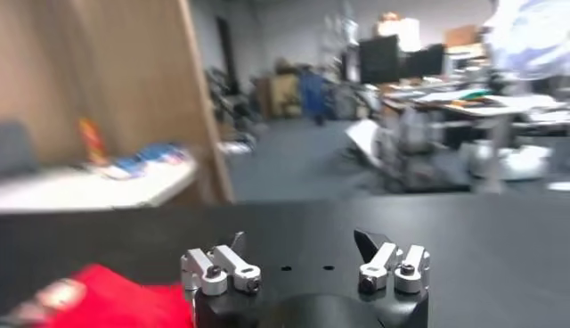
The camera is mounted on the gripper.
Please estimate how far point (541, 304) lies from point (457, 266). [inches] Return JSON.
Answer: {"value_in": 3.8}
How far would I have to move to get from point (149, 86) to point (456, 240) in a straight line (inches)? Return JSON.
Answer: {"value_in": 60.4}
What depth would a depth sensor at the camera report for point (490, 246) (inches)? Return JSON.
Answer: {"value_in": 17.2}
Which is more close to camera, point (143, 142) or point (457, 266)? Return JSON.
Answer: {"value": "point (457, 266)"}
